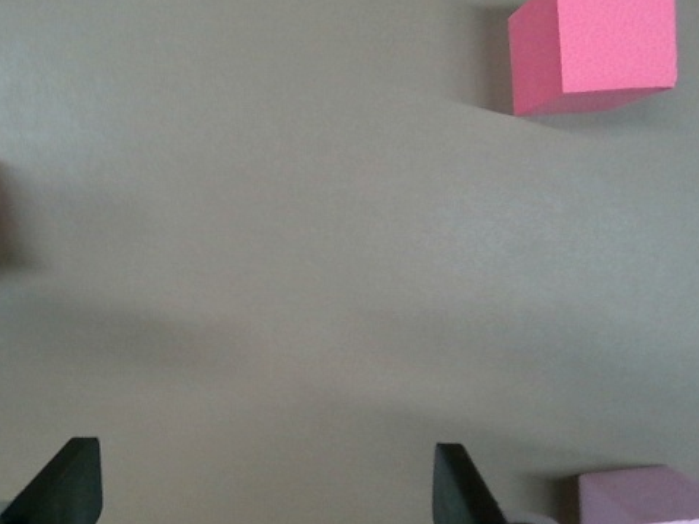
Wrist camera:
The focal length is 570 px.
Which side would I find the pink cube near (647,507) on relative to my fingers, left or right? Return JSON.
=> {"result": "right"}
find the forward offset of the pink block near (593,40) from the fingertips along the gripper's axis
(in cm) Return JSON.
=> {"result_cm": 13.4}
Would moving the gripper 7.1 cm in its pointing direction leave it still before the pink cube near (647,507)? Return JSON.
=> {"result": true}
need to line the fingers up with the pink block near (593,40), which way, left or right? Return JSON.
=> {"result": "right"}
How far above or below the gripper's pointing line is the pink block near (593,40) in the wrist camera image (cm)? Return JSON. Count up as positive.
=> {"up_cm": 16.1}
